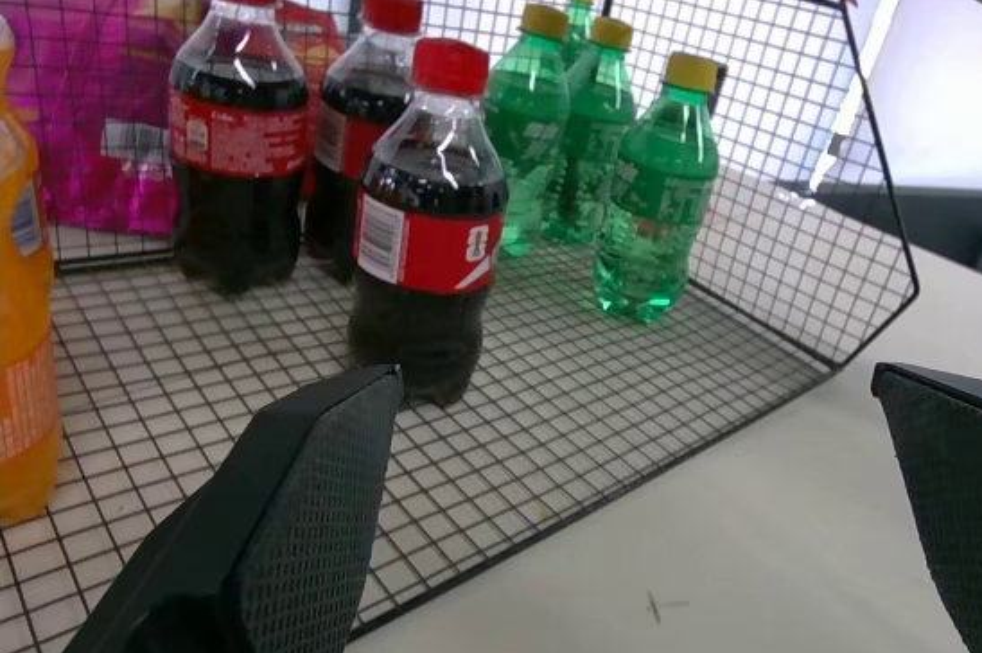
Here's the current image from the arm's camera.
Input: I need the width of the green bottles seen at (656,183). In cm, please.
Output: 6 cm.
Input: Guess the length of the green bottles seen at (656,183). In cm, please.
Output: 16 cm.
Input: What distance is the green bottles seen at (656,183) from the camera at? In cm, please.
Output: 40 cm.
